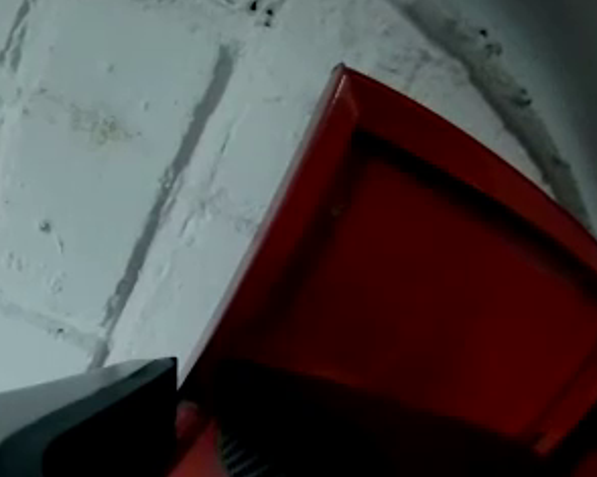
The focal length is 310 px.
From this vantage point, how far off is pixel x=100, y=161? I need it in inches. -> 3.1 in
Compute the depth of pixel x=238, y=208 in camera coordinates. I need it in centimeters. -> 10.5 cm
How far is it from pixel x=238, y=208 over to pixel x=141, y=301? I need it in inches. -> 2.1 in
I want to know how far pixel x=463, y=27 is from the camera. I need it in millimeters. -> 100 mm
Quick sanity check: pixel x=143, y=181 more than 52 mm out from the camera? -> yes
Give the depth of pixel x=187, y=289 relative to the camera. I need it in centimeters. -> 11.1 cm
